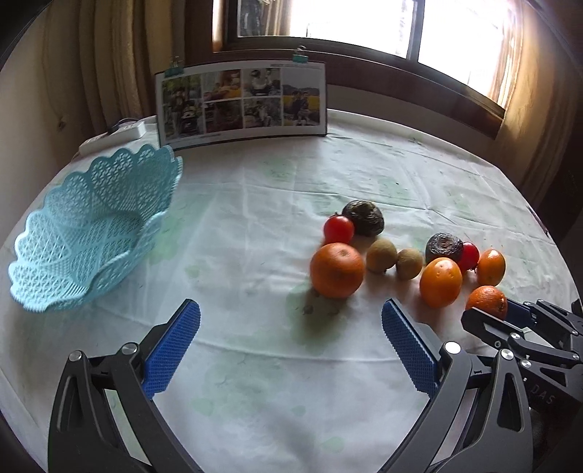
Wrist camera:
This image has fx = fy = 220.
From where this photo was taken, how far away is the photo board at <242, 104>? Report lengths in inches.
From where the picture was taken, the photo board at <242, 104> is about 12.2 in away.
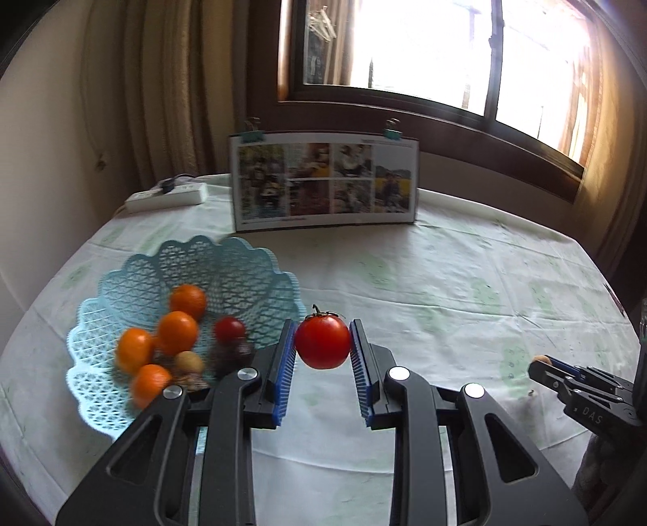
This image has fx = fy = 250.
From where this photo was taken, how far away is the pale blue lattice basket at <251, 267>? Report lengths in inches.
From where the picture was taken, the pale blue lattice basket at <251, 267> is about 9.1 in away.
